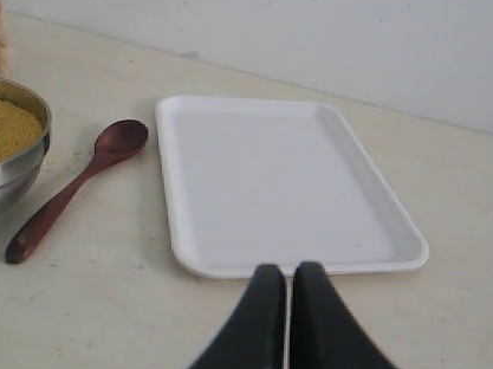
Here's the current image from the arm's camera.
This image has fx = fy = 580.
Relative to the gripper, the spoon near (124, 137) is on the left.
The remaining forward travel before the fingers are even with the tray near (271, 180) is 0.369 m.
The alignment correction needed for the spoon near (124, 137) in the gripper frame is 0.142 m left and 0.096 m down.
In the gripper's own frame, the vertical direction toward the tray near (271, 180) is down.
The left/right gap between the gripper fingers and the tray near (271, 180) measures 0.015 m left.
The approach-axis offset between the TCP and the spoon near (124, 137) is 0.379 m.
